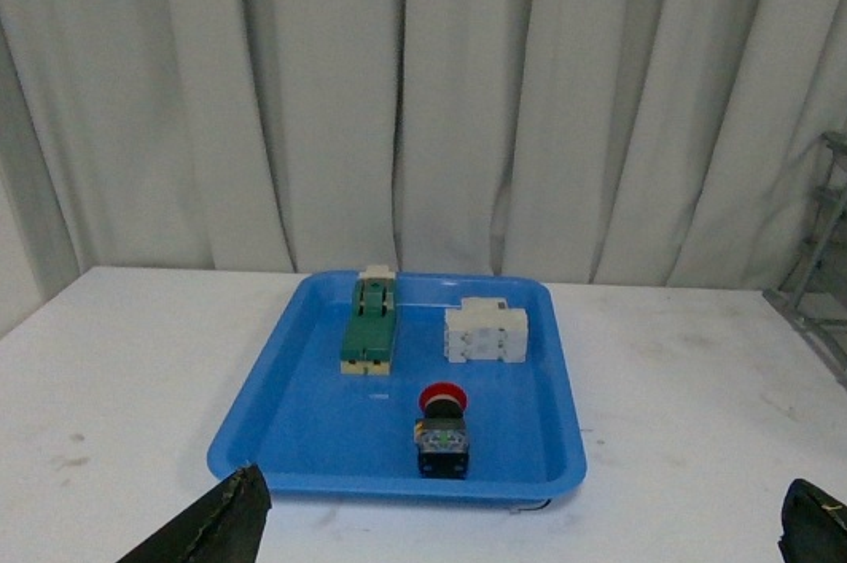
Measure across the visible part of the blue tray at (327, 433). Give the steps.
Physical size ≈ 26.0 cm
Edge pixels: (247, 379), (570, 393)
Apparent size = √((570 - 247)² + (393 - 379)²) = 323 px
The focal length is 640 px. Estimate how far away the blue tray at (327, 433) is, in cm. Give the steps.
Distance = focal length · physical size / apparent size = 640 · 26.0 / 323 = 51.5 cm
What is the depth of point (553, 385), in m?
0.53
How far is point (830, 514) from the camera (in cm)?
8.9
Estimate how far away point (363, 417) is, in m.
0.52
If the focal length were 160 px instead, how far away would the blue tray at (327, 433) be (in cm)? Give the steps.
Distance = focal length · physical size / apparent size = 160 · 26.0 / 323 = 12.9 cm
